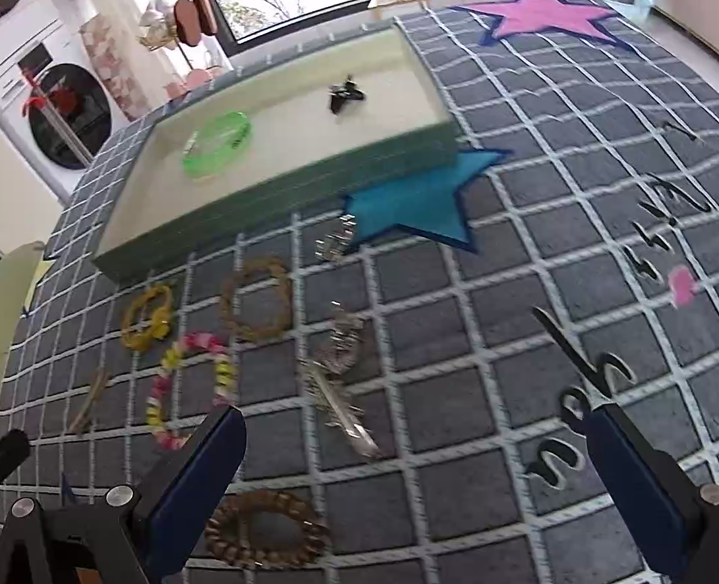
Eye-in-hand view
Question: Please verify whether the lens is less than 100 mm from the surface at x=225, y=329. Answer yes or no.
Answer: No.

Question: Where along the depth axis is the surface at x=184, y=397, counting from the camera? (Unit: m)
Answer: Depth: 0.218 m.

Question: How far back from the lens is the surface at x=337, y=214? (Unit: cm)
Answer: About 25.6 cm.

